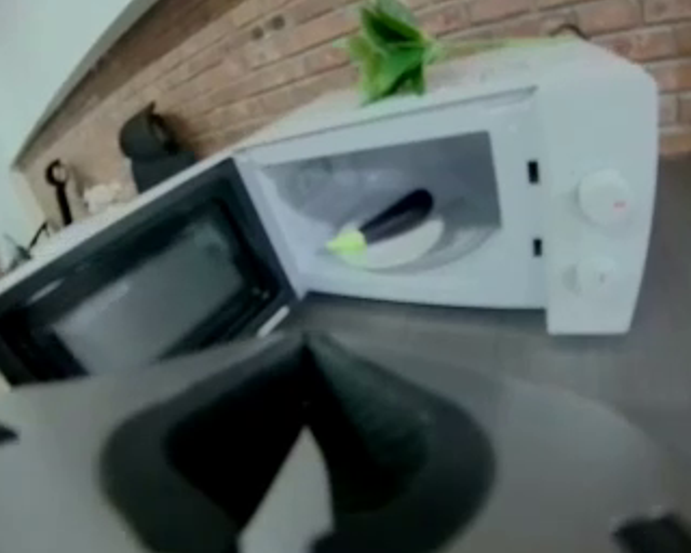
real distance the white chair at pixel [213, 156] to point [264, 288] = Not in frame.
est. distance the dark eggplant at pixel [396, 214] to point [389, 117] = 18.9 centimetres.
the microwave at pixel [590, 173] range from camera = 20.5 centimetres.
